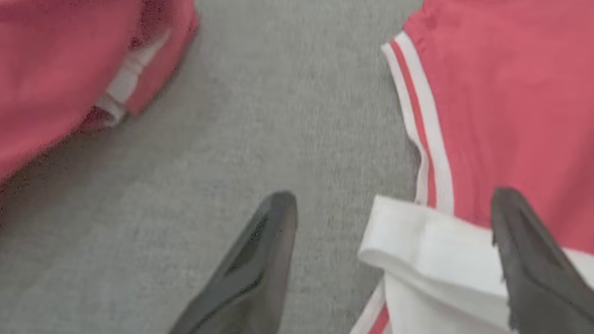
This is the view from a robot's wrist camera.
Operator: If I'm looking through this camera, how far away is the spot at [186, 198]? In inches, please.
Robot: approximately 7.3 in
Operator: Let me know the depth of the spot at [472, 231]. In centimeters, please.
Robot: approximately 14.4 cm
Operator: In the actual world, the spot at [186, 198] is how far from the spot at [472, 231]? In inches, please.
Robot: approximately 4.0 in
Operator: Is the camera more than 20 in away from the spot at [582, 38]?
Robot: no
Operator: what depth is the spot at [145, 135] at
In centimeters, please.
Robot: approximately 20.5 cm
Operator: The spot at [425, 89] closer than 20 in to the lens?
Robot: yes
